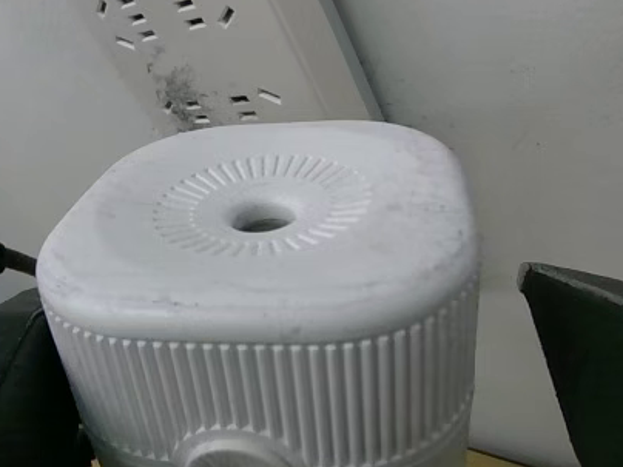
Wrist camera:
**How much extra depth does the spot at pixel (508, 159) have over the spot at pixel (373, 449) in centimeters? Digits only.**
15.1

**At what distance from the camera does the spot at pixel (96, 372) appear in centimeters? Digits only.**
6.8

**Do you think the spot at pixel (108, 187) or the spot at pixel (574, 156) is closer to the camera?**
spot at pixel (108, 187)

**Tell me the distance from the viewpoint to the spot at pixel (270, 432). [centimeters] Digits only.**
6.5

**In this picture, how far from the camera is the spot at pixel (175, 210) in centimeters? Digits only.**
8.1

**Based on this photo, what's the distance between the spot at pixel (270, 432) and the spot at pixel (96, 372) in centimeters? Digits only.**
2.1

**How far is the spot at pixel (574, 156) to the spot at pixel (508, 159) in centimeters? Digits only.**
2.2

